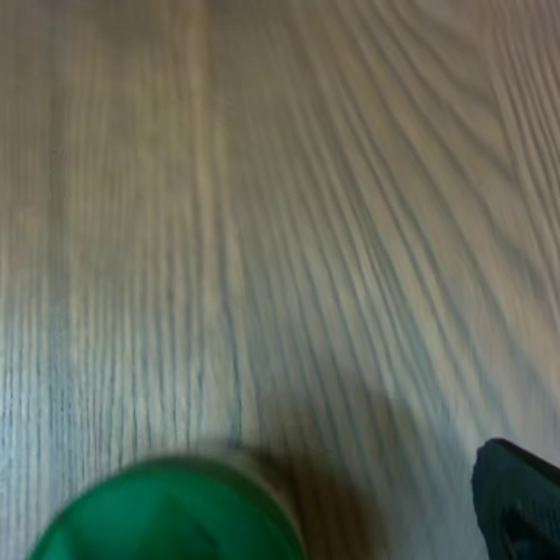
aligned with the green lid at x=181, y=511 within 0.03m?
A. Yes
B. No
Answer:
A.
